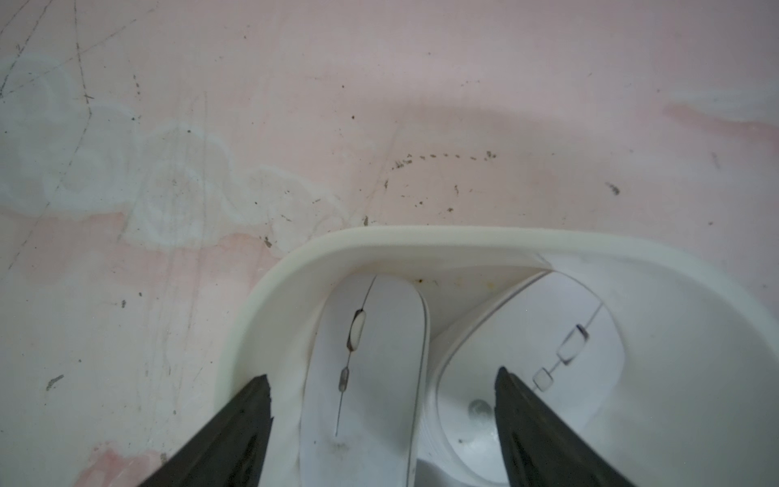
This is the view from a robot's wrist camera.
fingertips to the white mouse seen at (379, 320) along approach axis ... 0.9 in.
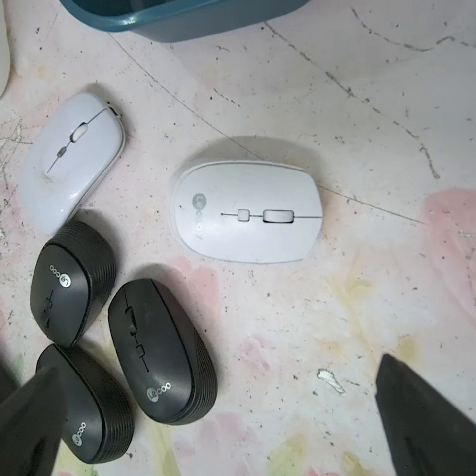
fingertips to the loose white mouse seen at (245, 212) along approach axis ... 3.9 in.
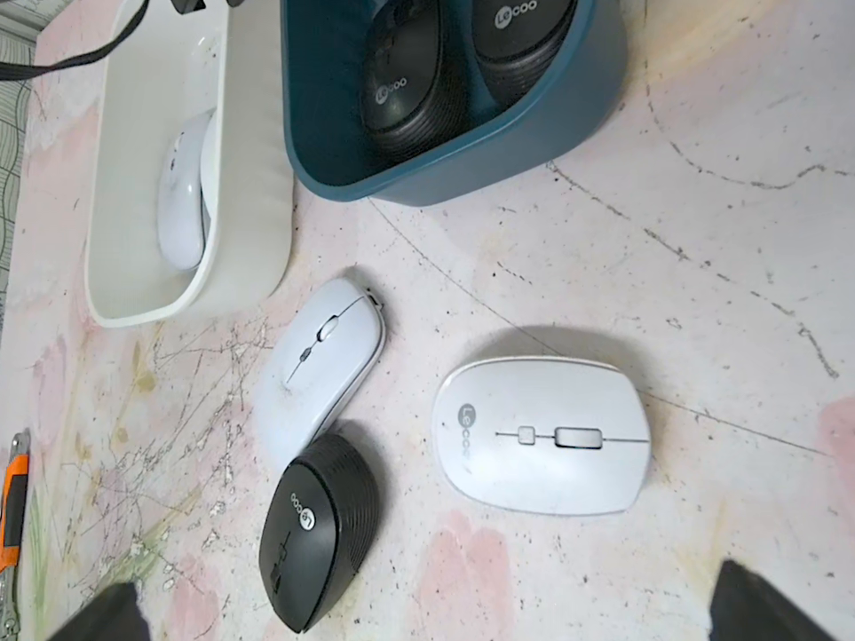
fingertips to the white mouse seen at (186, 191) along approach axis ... 13.5 in.
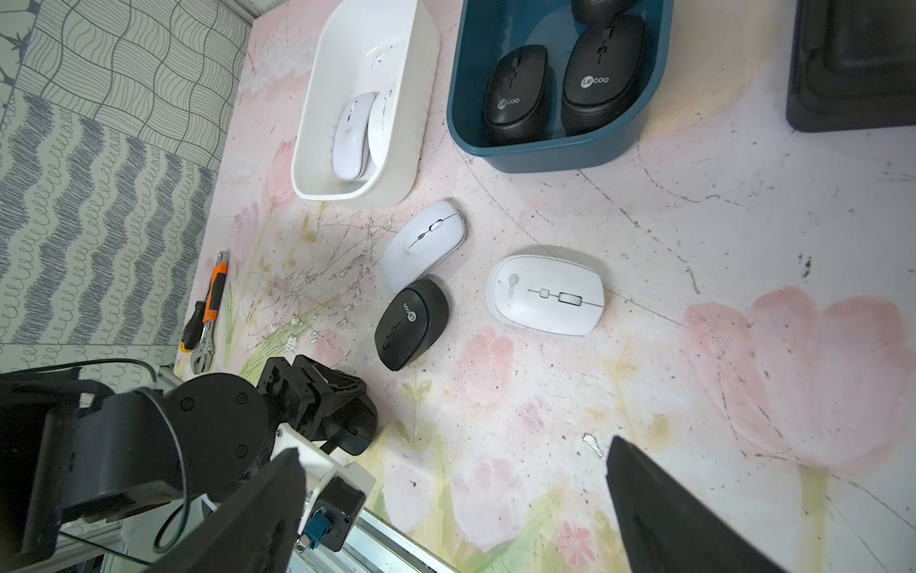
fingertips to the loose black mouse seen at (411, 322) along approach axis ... 7.9 in.
